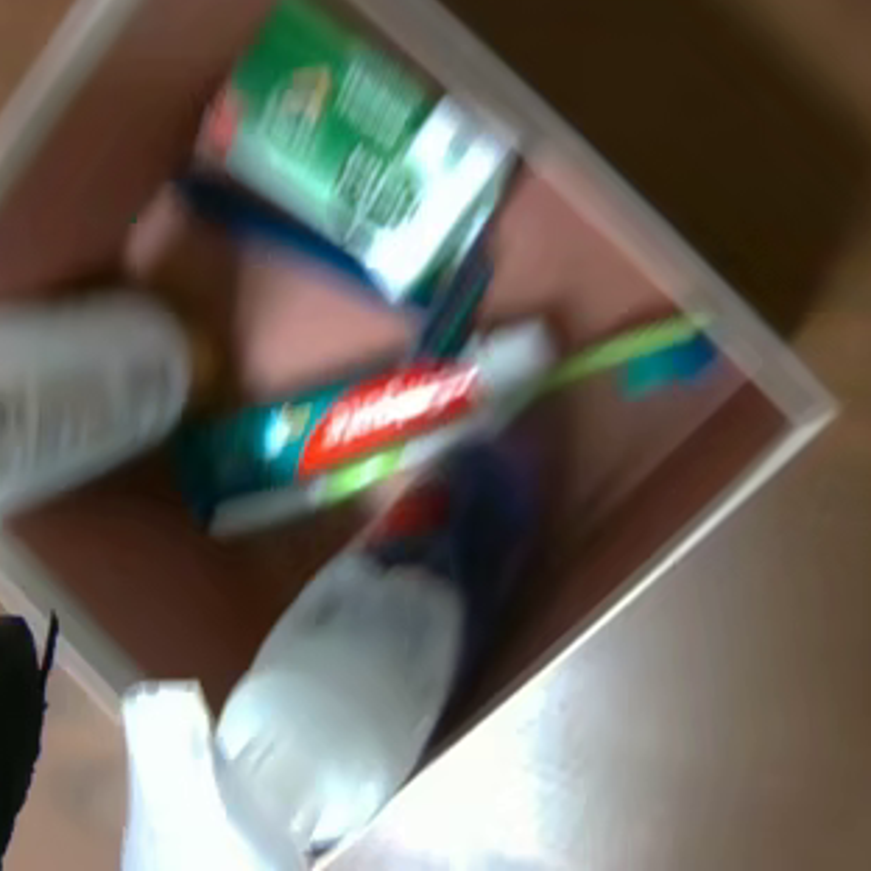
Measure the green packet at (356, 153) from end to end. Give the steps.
Physical span ≈ 9.1 cm
Endpoints: (235, 70), (477, 235)
Apparent span = √((477 - 235)² + (235 - 70)²) = 293 px
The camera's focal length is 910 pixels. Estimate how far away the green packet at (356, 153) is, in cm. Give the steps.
Depth = focal length · physical span / apparent span = 910 · 9.1 / 293 = 28.3 cm
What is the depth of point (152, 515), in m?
0.33
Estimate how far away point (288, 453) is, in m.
0.32
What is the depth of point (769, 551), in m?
0.29
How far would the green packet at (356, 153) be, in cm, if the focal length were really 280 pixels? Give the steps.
Depth = focal length · physical span / apparent span = 280 · 9.1 / 293 = 8.7 cm
